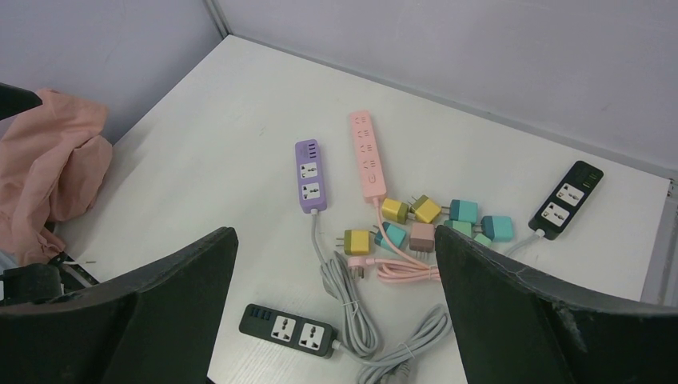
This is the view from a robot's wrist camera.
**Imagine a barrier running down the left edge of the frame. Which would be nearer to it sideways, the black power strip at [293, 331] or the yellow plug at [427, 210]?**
the black power strip

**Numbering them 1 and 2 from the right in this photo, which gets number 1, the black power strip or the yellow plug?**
the yellow plug

